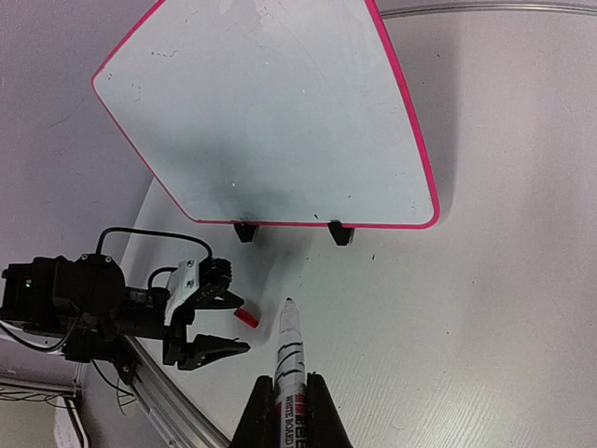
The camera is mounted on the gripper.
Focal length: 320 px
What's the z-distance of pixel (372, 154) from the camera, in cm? 26.3 cm
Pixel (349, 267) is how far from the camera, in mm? 364 mm
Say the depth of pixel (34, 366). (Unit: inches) 24.4 in
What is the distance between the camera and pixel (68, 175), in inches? 24.5 in
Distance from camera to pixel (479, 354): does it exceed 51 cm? No
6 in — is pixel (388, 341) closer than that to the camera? No
